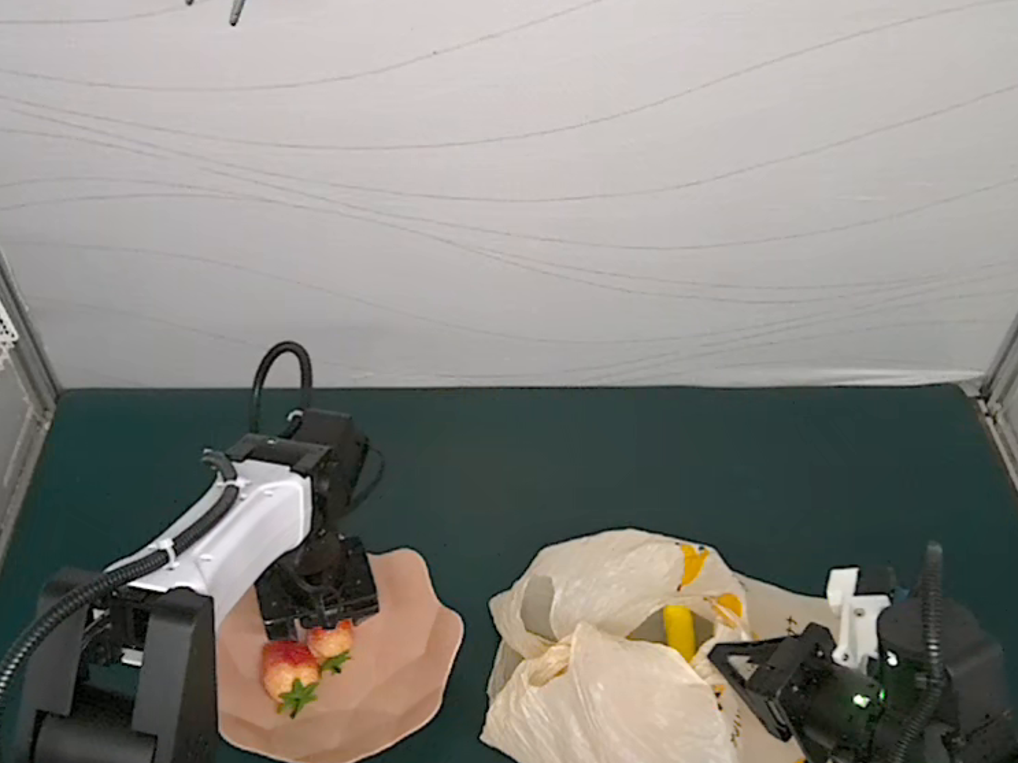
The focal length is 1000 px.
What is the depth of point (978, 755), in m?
0.602
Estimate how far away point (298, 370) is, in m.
0.877
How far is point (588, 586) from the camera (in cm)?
93.2
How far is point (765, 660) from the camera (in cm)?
76.4
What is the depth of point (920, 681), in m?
0.579
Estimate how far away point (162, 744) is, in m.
0.529
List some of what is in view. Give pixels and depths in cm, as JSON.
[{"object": "banana print plastic bag", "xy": [607, 681], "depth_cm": 76.4}]
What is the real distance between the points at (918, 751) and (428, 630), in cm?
49.6
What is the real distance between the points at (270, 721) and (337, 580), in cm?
17.4
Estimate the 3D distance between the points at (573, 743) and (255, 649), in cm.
35.2
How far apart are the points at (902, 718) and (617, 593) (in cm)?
34.3
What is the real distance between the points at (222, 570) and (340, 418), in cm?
27.0
